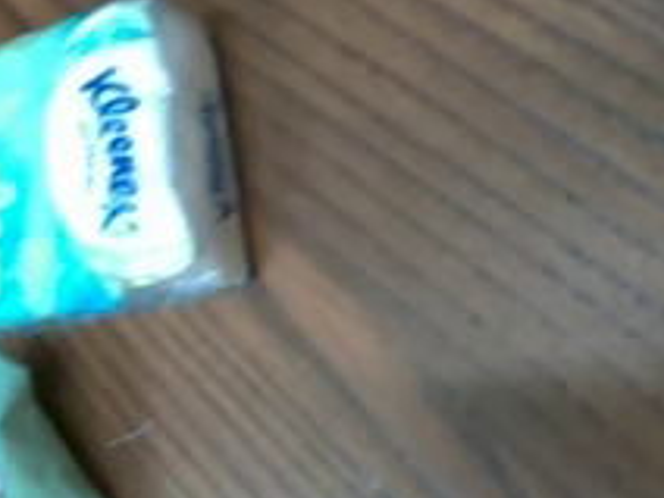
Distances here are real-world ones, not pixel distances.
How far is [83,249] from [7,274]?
0.018 meters

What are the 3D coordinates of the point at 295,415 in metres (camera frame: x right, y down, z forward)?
(-0.007, 0.033, 0.198)

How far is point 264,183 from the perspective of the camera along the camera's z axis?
200mm

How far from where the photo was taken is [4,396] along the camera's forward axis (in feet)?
0.652

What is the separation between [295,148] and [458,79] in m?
0.034

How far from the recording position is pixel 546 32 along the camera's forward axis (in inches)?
6.97

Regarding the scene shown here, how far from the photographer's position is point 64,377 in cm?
22.1

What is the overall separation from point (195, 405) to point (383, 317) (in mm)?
45

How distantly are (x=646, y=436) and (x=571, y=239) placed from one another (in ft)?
0.119

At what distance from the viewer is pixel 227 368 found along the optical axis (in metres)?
0.204

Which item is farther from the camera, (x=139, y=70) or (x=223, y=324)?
(x=223, y=324)

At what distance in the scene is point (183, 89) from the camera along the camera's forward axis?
0.183m

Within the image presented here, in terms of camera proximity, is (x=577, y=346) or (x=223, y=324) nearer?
(x=577, y=346)

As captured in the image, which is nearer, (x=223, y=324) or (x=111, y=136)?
(x=111, y=136)

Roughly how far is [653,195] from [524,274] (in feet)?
0.084

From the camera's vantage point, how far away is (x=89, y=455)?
0.219 meters

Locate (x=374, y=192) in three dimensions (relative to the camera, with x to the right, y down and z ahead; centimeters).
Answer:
(0.8, -1.0, 19.1)

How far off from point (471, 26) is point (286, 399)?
7.9 centimetres

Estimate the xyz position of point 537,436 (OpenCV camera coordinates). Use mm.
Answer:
(37, 34, 179)

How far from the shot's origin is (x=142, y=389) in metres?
0.212

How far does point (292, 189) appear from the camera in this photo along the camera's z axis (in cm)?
19.8
